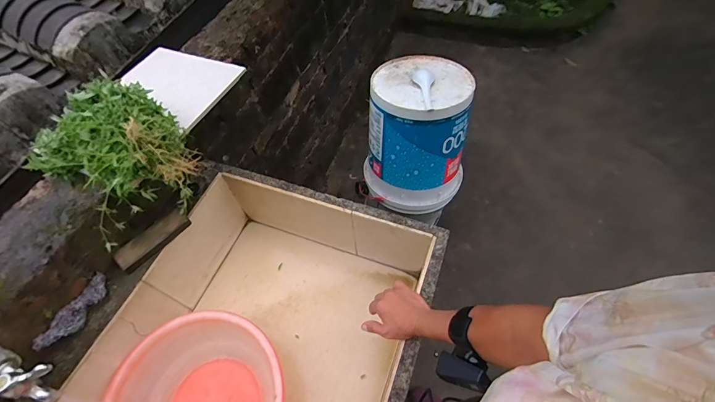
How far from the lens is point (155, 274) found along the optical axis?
2.294ft

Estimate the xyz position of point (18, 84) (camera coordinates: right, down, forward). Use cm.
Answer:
(-103.1, -35.5, 105.6)

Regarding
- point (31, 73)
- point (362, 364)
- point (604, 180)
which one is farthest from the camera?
point (604, 180)

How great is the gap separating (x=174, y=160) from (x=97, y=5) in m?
1.236

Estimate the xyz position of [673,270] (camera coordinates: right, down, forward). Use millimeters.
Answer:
(1147, 254, 1260)

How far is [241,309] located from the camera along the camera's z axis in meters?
0.820

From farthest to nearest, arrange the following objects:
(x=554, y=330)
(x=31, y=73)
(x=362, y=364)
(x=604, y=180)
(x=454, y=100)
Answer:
(x=604, y=180) → (x=31, y=73) → (x=454, y=100) → (x=362, y=364) → (x=554, y=330)

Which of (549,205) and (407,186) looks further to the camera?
(549,205)

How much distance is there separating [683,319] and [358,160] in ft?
5.092

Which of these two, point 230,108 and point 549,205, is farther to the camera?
point 549,205

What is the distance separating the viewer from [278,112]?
44.32 inches

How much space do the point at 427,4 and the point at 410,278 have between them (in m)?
2.142

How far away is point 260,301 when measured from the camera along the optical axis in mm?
836

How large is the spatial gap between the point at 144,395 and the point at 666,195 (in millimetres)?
1815

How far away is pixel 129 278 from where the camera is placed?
2.214 ft

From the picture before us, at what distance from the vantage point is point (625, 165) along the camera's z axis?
1.467 m

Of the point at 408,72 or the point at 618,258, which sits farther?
the point at 618,258

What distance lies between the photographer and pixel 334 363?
2.452 ft

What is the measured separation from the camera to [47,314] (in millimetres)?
595

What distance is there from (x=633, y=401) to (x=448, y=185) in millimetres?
847

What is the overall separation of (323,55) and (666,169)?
1432 millimetres

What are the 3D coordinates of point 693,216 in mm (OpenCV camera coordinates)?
(1252, 56, 1295)

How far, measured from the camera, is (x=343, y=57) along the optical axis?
1.508 meters
